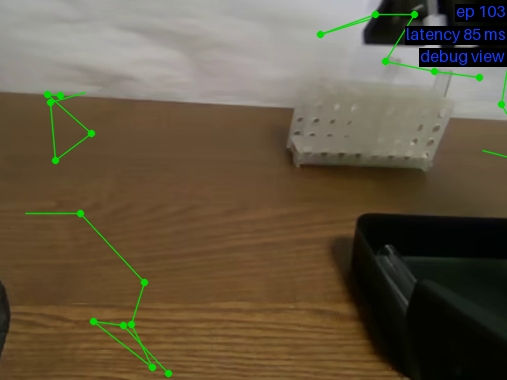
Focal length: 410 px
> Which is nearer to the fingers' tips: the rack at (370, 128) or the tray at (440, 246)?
tray
